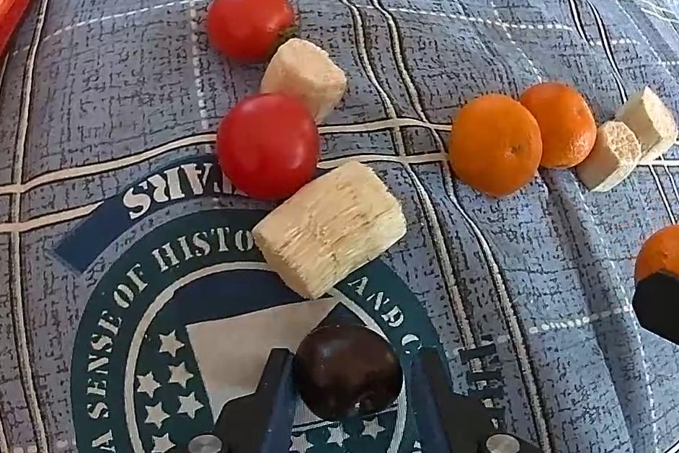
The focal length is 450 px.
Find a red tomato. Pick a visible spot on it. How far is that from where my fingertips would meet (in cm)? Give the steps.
Where the fingertips would meet: pixel (351, 362), depth: about 13.1 cm
Red tomato: pixel (268, 138), depth: about 12.3 cm
Forward = object depth - fingertip depth = 12.3 - 13.1 = -0.8 cm
Right of the fingertips: about -2.4 cm
Down from the fingertips: about -6.6 cm
Straight-line distance = sqrt(forward^2 + right^2 + down^2) = sqrt((-0.8)^2 + (-2.4)^2 + (-6.6)^2) = 7.1 cm
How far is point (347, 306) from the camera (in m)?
0.137
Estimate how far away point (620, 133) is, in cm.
16.4
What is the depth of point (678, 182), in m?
0.206
